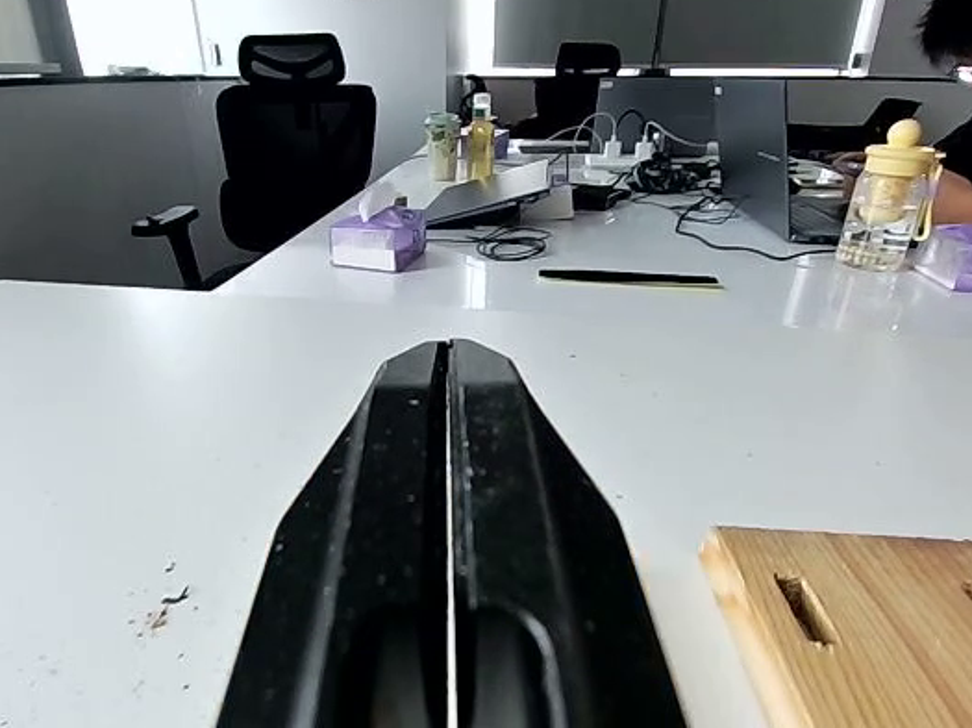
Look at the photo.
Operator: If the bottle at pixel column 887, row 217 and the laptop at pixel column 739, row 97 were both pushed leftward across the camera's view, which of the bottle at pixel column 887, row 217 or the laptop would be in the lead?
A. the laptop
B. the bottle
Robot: A
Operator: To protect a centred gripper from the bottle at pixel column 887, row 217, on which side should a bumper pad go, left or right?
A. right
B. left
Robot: A
